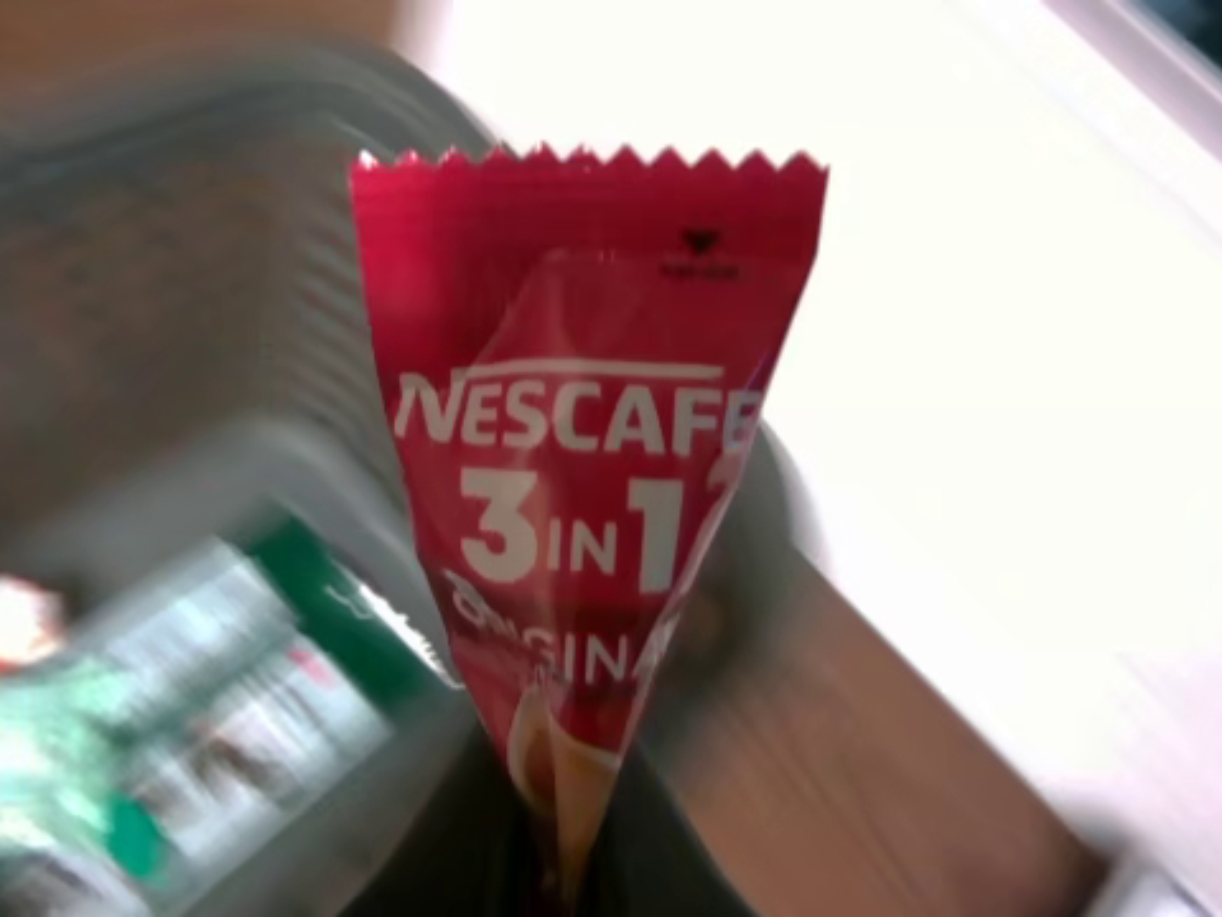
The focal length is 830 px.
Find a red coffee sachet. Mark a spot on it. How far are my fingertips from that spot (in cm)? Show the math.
Where the fingertips would meet: pixel (532, 752), depth ≈ 9.5 cm
Red coffee sachet: pixel (581, 281), depth ≈ 7.1 cm
Forward = object depth - fingertip depth = 7.1 - 9.5 = -2.4 cm
Right of the fingertips ≈ 0.4 cm
Down from the fingertips ≈ -4.9 cm
Straight-line distance = sqrt(forward^2 + right^2 + down^2) = sqrt((-2.4)^2 + 0.4^2 + (-4.9)^2) = 5.5 cm
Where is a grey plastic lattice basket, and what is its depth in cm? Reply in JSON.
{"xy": [21, 309], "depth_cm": 31.9}
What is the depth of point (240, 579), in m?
0.463
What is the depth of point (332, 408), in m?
0.492
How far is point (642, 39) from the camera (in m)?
0.514
